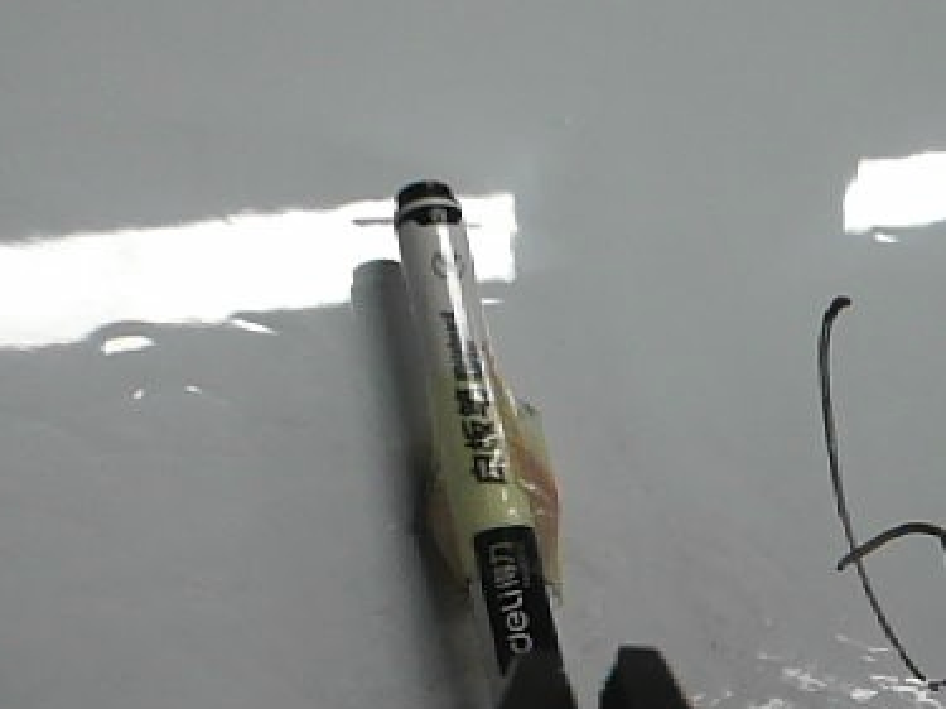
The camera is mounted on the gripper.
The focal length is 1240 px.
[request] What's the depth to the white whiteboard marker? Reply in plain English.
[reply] The camera is 23.4 cm from the white whiteboard marker.
